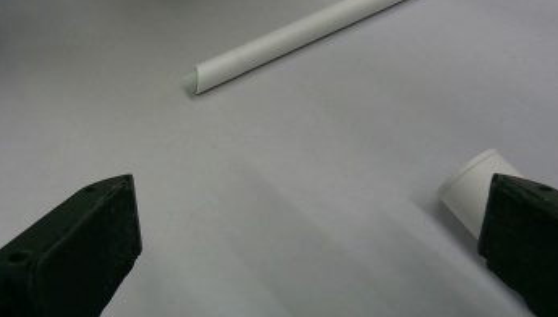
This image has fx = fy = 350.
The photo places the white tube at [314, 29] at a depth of 17.7 centimeters.
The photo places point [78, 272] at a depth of 6.4 centimeters.
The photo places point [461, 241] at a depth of 12.4 centimeters.
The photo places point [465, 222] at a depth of 11.8 centimeters.
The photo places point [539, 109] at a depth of 14.8 centimeters.
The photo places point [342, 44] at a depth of 18.1 centimeters.
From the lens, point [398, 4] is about 19.1 centimeters away.
